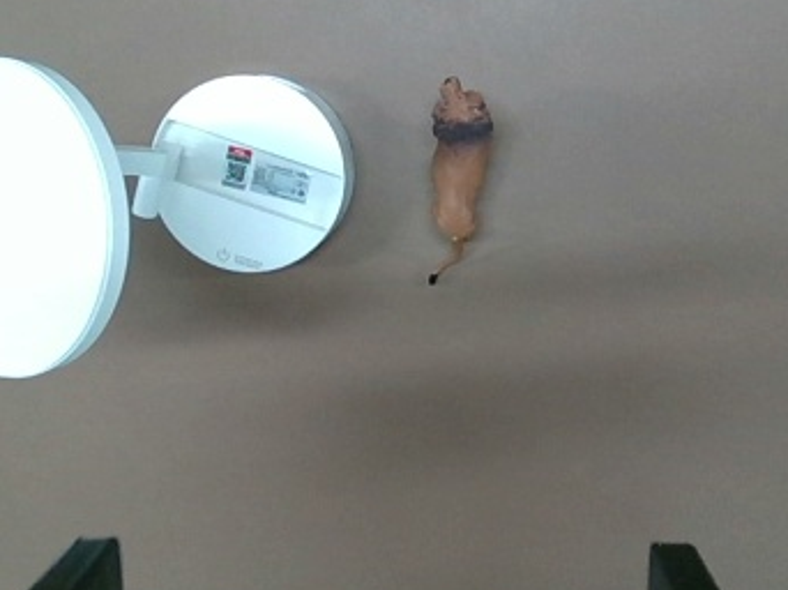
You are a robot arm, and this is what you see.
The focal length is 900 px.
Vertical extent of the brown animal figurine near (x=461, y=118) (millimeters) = 66
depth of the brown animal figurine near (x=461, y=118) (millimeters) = 478
